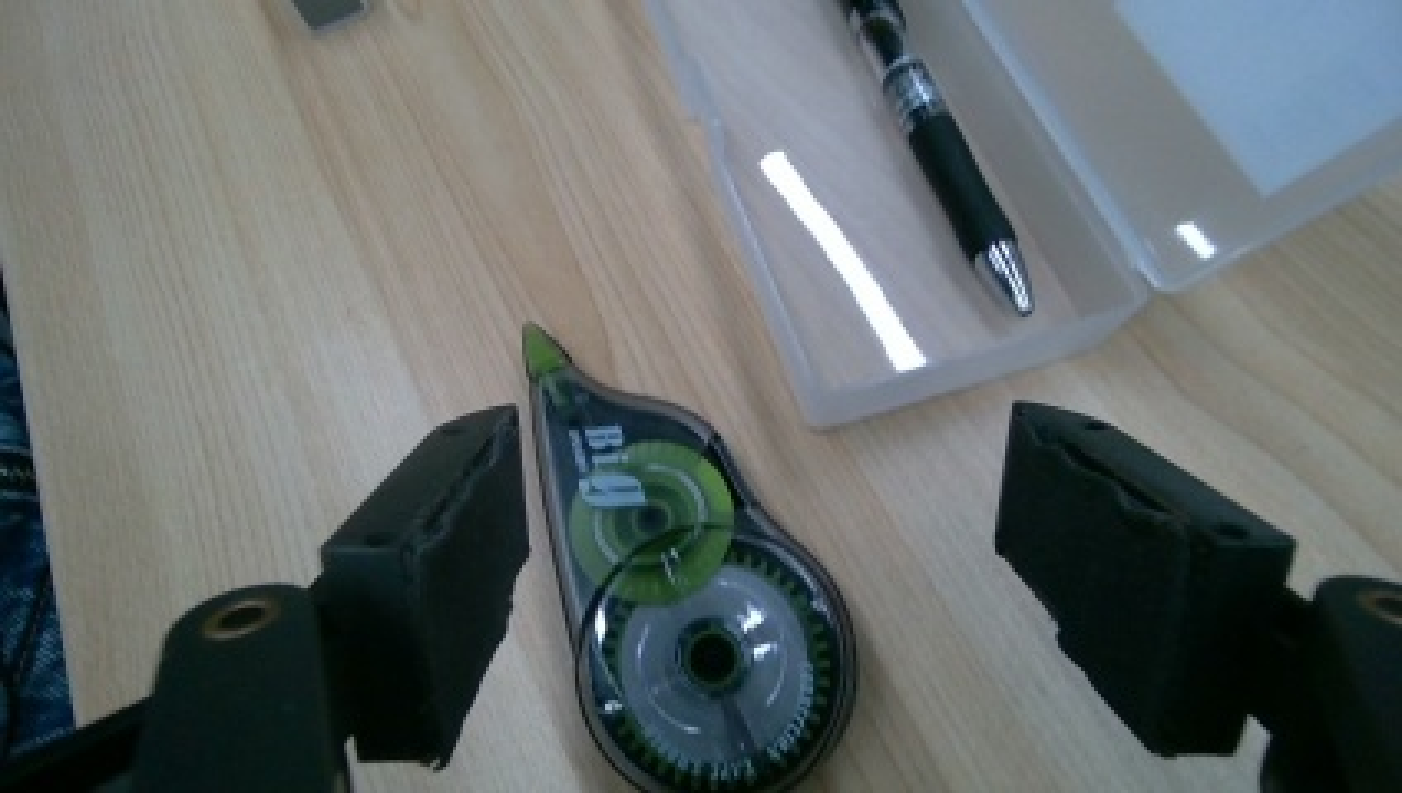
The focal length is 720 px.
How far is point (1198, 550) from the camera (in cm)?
6.5
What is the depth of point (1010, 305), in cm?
15.9
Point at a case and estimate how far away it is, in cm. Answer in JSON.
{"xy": [828, 199], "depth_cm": 17.8}
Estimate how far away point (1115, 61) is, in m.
0.191
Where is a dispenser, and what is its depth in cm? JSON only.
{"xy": [696, 612], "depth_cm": 13.1}
